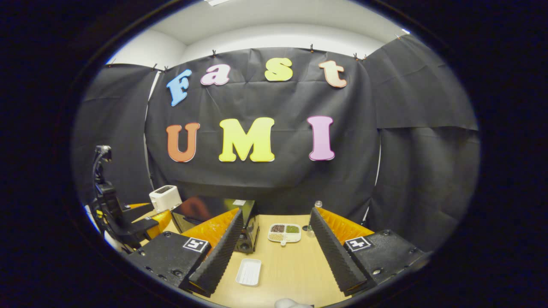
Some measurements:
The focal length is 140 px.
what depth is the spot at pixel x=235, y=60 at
745 mm
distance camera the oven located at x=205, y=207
489 mm
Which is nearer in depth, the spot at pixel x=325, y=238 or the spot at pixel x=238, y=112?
the spot at pixel x=325, y=238
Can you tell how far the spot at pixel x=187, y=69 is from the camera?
715 mm
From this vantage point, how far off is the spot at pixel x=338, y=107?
745 mm
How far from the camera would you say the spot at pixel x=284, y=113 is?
786 mm
